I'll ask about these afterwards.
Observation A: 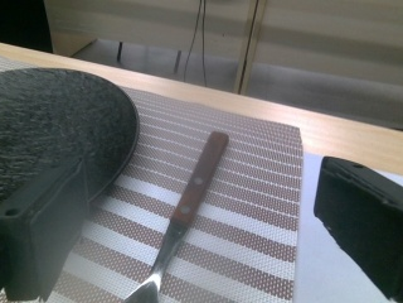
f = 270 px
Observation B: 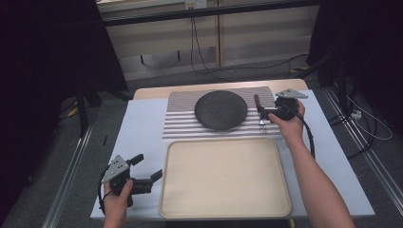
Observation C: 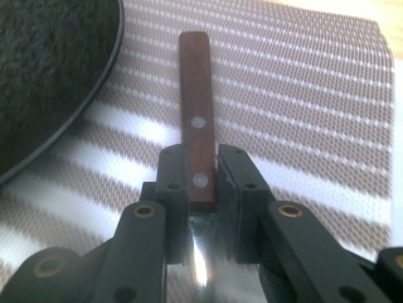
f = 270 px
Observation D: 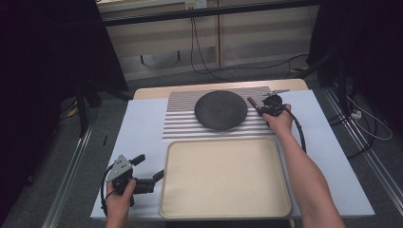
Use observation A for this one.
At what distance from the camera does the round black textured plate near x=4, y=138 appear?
21.4cm.
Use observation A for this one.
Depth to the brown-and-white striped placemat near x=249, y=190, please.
20.8cm.
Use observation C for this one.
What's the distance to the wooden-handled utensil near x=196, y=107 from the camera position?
10.2cm.
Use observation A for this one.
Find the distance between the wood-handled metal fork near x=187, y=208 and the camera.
18.1cm.
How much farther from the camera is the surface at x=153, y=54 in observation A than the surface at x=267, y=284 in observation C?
150.0cm.
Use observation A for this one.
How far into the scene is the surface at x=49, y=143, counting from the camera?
21.4cm.
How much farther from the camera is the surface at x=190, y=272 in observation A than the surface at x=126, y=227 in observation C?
9.5cm.
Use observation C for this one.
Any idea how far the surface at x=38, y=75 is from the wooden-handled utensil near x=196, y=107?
8.1cm.
